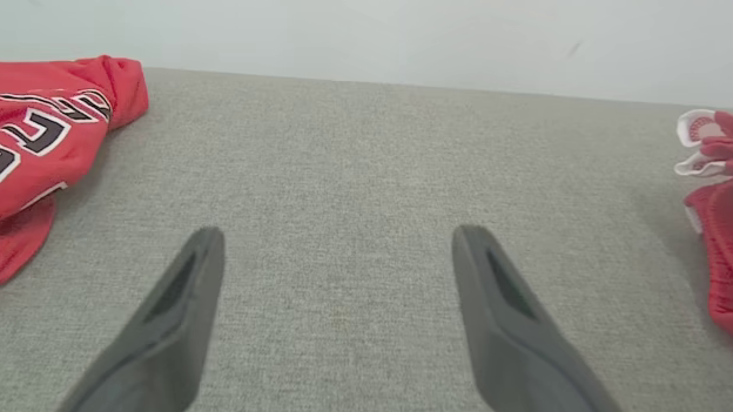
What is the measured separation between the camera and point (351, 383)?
0.207 meters

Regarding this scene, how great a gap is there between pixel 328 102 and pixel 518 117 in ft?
0.449

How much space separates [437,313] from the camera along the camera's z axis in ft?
0.777

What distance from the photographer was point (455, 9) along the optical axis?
59.8 centimetres

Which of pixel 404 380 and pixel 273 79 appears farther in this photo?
pixel 273 79

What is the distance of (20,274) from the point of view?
23.2 cm

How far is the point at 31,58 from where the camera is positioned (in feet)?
1.937

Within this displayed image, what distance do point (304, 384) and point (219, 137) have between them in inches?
7.41

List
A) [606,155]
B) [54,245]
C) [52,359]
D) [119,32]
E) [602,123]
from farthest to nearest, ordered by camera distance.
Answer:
[119,32], [602,123], [606,155], [54,245], [52,359]

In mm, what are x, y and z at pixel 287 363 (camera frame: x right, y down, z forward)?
(-30, 59, 210)

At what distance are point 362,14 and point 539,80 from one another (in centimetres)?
20.8

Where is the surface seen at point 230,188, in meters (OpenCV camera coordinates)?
(-0.072, -0.009, 0.296)

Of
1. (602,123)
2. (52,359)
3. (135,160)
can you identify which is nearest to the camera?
(52,359)

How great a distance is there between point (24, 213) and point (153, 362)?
8.22 inches

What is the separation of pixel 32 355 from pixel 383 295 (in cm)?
13.9

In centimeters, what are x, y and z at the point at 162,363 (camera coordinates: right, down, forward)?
(-2.9, 2.2, 7.7)

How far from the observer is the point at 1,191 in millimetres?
223

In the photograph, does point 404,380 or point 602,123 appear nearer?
point 404,380

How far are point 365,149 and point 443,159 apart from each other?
4.6 centimetres

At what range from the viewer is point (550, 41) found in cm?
62.0

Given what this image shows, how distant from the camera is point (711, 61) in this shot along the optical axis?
0.640m

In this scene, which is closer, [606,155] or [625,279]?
[625,279]

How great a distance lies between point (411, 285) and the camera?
0.248m
